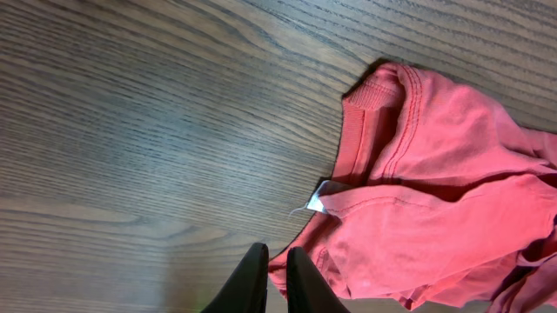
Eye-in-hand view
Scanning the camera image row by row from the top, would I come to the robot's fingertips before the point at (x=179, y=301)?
Yes.
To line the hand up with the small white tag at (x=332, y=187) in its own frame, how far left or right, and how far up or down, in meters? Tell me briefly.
You'd move 0.040 m right and 0.040 m down.
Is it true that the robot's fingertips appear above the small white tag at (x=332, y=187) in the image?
No.
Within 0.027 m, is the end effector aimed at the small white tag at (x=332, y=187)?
no
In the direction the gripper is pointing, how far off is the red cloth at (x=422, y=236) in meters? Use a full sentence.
Along where the gripper points, the separation between its tips and the red cloth is 0.120 m.
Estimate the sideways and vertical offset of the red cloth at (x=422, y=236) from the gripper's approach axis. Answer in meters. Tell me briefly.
The gripper should go 0.125 m right and 0.097 m down.
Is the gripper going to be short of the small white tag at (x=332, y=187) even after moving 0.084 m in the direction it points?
yes
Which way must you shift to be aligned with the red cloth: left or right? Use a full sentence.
Compared with the jaws, the red cloth is off to the right.
